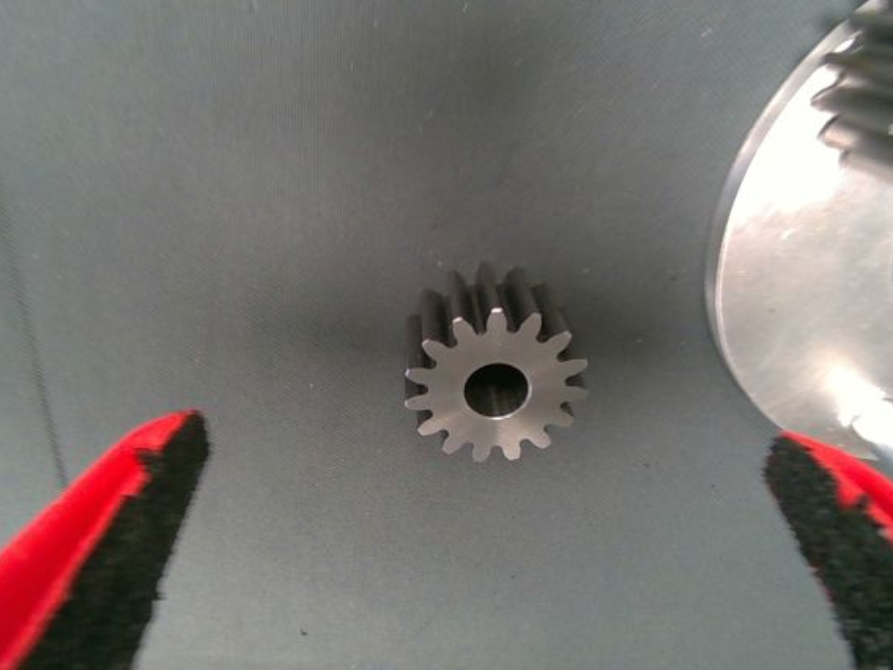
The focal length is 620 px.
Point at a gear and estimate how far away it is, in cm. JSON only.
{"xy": [490, 377], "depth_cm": 14.4}
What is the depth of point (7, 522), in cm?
18.4
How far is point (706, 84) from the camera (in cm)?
13.4
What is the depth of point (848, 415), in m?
0.17
